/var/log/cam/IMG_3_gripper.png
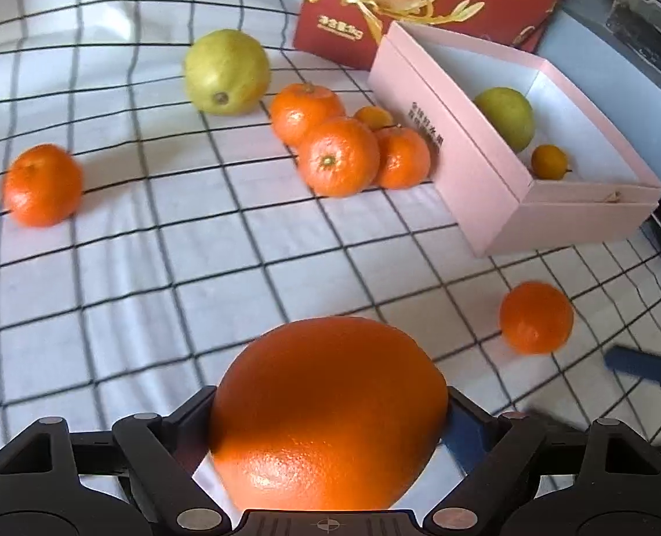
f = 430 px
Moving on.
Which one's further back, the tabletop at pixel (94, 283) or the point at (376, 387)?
tabletop at pixel (94, 283)

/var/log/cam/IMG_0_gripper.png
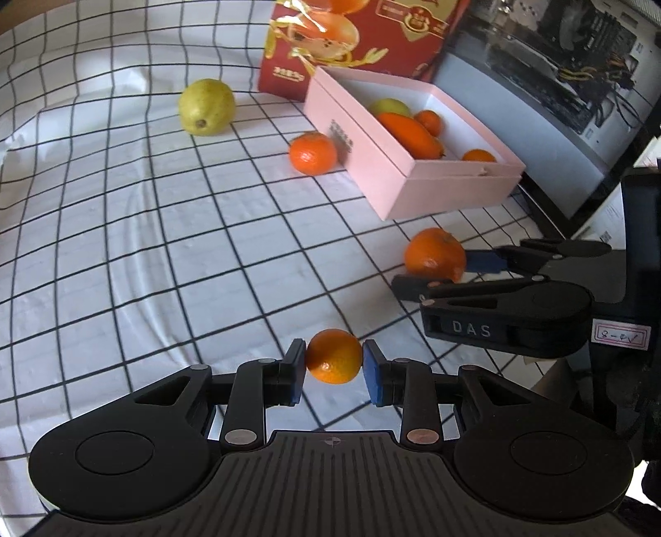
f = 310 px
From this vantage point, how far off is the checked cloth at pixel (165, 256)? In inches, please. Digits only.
7.6

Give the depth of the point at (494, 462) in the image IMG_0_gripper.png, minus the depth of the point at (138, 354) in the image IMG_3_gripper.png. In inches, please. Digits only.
-5.0

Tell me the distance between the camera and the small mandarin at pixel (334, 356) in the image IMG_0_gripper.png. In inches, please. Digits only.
5.3

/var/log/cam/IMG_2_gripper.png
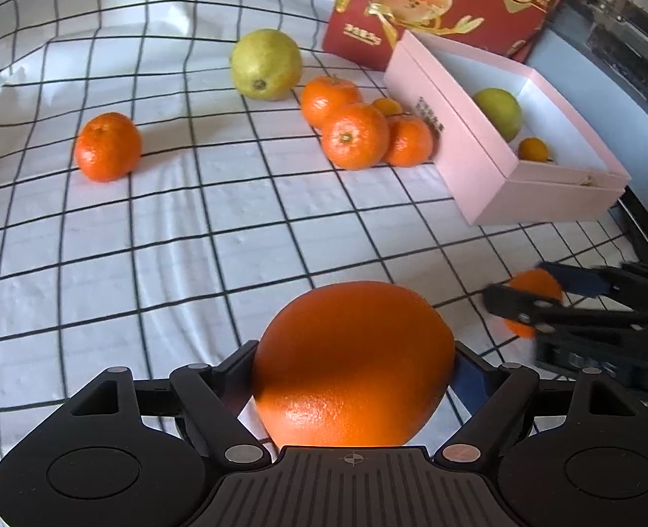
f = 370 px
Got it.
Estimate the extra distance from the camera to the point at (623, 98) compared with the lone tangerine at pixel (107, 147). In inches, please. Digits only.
3.8

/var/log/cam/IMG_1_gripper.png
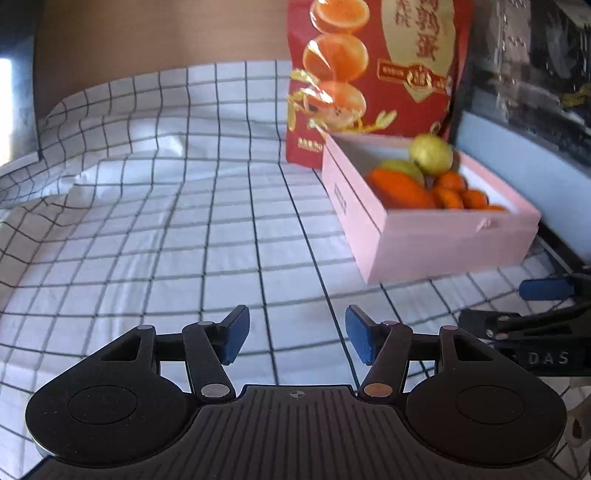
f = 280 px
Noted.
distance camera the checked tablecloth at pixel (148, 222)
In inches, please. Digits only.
11.0

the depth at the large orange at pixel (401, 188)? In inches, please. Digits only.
8.5

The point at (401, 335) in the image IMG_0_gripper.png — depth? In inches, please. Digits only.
8.0

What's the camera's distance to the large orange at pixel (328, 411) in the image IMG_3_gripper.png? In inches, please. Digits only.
4.3

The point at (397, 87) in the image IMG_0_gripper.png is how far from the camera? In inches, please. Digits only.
14.2

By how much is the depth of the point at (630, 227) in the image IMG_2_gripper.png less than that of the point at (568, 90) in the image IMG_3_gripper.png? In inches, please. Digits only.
2.0

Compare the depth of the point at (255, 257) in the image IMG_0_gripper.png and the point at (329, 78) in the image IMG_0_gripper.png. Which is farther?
point at (329, 78) in the image IMG_0_gripper.png

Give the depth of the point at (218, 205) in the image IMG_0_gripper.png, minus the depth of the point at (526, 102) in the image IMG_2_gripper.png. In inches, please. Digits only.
-5.9

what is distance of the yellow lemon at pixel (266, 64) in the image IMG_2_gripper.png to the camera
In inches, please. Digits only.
9.6

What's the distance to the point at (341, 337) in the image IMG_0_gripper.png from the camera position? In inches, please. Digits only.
5.5

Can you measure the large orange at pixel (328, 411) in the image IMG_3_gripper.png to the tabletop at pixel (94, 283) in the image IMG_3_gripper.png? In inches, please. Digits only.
5.6

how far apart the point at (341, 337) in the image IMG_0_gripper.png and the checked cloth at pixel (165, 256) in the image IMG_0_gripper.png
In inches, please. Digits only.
5.4

